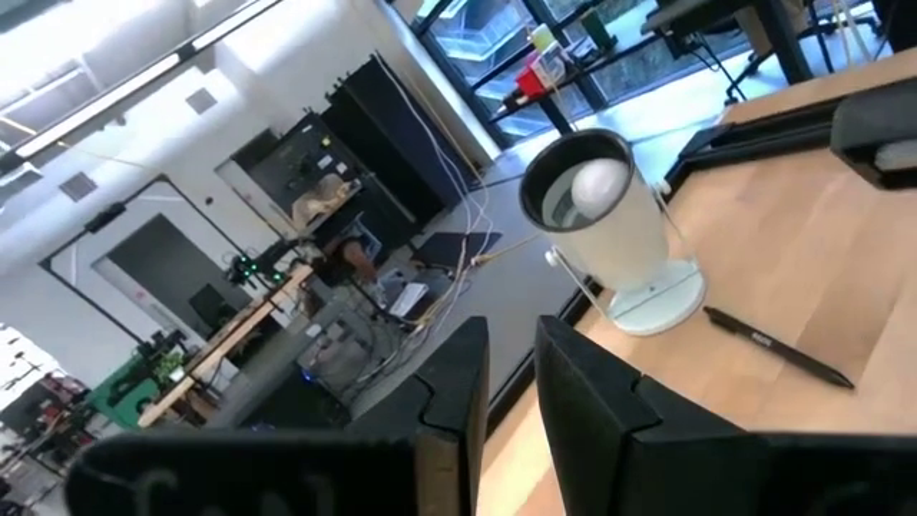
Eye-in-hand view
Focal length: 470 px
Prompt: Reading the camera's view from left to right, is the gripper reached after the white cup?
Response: no

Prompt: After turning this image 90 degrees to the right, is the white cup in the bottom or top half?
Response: bottom

